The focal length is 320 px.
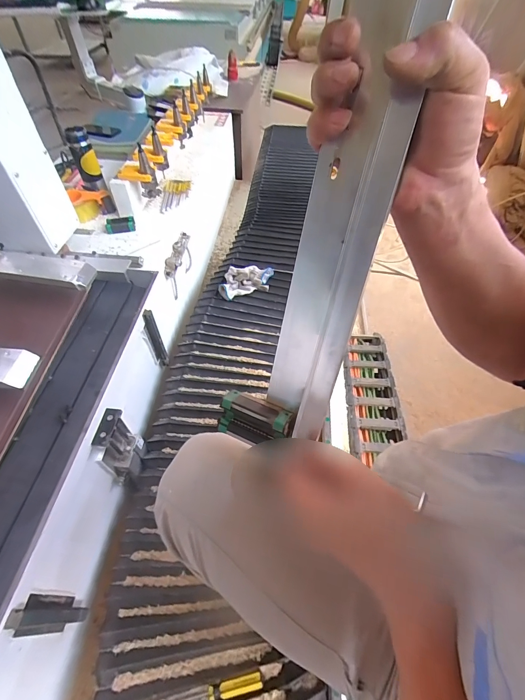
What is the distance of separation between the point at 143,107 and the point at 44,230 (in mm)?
1107

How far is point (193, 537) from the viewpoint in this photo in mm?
345

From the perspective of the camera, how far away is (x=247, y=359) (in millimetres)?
895

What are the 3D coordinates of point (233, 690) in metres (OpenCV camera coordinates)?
(-0.042, 0.499, 0.473)

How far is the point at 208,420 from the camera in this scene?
0.780 meters

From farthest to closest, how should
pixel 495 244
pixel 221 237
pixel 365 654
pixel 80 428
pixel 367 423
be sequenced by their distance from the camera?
pixel 221 237, pixel 367 423, pixel 80 428, pixel 365 654, pixel 495 244

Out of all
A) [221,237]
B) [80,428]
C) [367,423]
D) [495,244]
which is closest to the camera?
[495,244]

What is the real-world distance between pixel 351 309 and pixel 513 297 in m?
0.162

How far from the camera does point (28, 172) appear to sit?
2.478 feet

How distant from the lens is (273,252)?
3.765 ft

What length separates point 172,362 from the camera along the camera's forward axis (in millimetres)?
898

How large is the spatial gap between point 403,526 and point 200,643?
18.55 inches

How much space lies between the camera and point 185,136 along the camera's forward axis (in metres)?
1.224

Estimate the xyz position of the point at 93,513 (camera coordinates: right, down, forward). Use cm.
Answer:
(-36.7, 35.5, 70.0)

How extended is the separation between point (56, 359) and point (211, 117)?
1.388 m

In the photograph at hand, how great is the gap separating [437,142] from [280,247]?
3.189 ft

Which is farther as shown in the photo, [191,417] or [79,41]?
[79,41]

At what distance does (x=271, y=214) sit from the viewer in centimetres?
130.6

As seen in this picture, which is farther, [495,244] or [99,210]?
[99,210]

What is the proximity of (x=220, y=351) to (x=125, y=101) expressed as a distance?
1.441m

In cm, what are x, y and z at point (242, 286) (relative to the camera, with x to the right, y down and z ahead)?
(-6.5, -20.2, 102.4)

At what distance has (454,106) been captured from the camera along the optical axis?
8.06 inches

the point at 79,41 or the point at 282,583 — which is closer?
the point at 282,583
